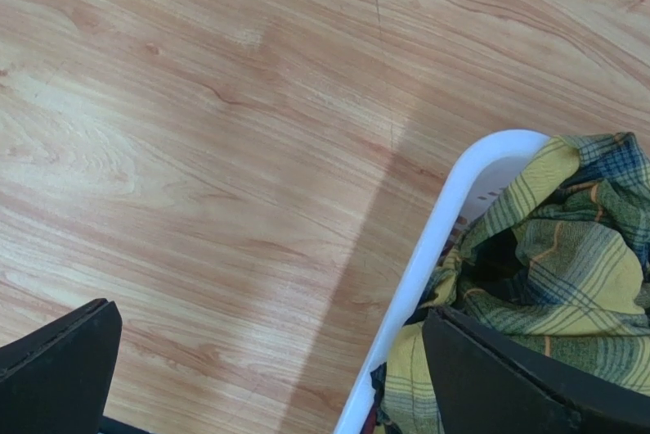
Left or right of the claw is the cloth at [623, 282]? right
